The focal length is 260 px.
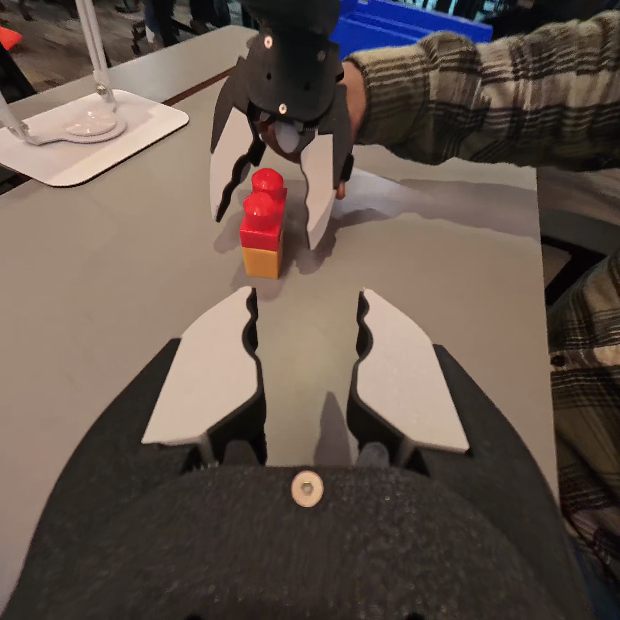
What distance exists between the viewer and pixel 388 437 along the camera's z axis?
0.066 metres

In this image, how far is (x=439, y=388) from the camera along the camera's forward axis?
0.075 m

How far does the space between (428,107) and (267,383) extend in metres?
0.292

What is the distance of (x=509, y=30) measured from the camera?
1.360 m

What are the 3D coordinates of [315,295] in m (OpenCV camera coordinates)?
(0.005, -0.014, 0.253)

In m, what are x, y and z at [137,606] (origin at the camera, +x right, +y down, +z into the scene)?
(-0.024, 0.042, 0.037)

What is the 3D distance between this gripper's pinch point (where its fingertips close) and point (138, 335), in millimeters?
161

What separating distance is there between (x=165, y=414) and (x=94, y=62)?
534mm

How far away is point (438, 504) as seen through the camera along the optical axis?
48 millimetres

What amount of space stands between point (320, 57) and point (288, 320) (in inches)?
7.92

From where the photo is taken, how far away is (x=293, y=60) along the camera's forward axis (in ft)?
0.630

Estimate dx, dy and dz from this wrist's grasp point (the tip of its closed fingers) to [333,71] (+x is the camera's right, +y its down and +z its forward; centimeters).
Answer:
(1.8, -16.6, 4.8)

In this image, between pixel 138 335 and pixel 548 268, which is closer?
pixel 138 335

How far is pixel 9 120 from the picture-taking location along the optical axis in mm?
299

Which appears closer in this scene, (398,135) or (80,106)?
(398,135)

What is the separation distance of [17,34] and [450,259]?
12.933 ft

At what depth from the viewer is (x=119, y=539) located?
0.043 metres

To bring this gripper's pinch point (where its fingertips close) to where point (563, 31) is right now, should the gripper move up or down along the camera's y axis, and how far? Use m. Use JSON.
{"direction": "up", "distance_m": 0.238}

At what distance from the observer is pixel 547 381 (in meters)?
0.228

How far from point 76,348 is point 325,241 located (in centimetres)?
24.5

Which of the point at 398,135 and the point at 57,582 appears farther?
the point at 398,135

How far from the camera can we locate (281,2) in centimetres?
12.5

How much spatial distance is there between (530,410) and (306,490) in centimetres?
24.6

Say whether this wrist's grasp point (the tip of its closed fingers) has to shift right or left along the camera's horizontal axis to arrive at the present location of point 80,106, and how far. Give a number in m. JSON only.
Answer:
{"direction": "left", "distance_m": 0.338}

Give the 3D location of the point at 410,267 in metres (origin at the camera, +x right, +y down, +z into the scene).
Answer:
(0.110, -0.046, 0.285)

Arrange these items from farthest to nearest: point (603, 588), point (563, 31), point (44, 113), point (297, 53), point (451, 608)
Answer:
point (44, 113) > point (603, 588) > point (563, 31) > point (297, 53) > point (451, 608)

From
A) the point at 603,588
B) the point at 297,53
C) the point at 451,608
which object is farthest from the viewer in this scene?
the point at 603,588
